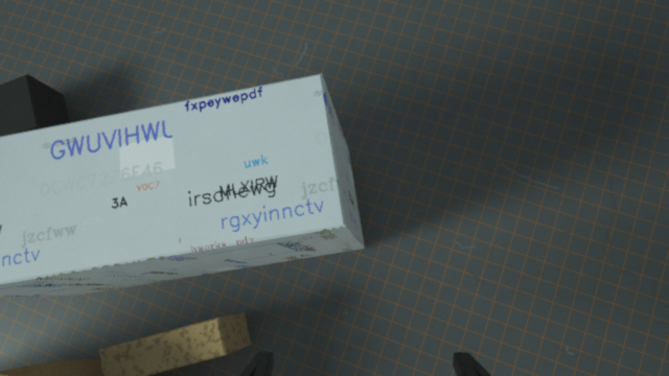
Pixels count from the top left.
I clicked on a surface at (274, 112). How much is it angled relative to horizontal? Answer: 0 degrees
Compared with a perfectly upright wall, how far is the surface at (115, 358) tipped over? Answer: 90 degrees
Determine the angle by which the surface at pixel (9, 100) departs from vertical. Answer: 90 degrees
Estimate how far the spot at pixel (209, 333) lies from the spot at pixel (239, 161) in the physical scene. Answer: 0.092 m
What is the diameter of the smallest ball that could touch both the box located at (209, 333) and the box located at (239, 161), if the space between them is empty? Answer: 0.023 m
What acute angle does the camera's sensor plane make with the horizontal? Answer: 13 degrees
